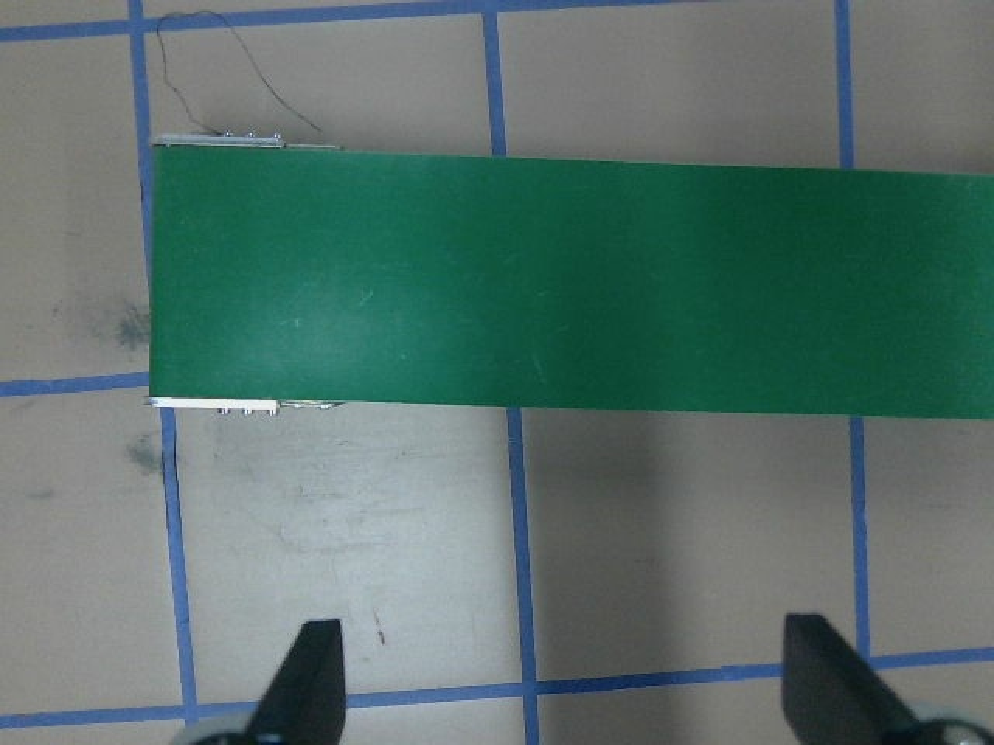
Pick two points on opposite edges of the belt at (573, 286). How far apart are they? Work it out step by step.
Physical size: about 14.9 cm
Opposite edges: (570, 407), (577, 160)
Size in the image = sqrt((577 - 570)^2 + (407 - 160)^2) = 247 px
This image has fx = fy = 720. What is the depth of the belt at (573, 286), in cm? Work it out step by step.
Depth = focal length * physical size / size in the image = 720 * 14.9 / 247 = 43.4 cm
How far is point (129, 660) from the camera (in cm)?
50.6
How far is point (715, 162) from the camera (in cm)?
50.1
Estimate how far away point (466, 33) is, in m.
0.49
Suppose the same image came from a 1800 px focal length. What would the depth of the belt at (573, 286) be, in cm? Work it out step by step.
Depth = focal length * physical size / size in the image = 1800 * 14.9 / 247 = 108.6 cm
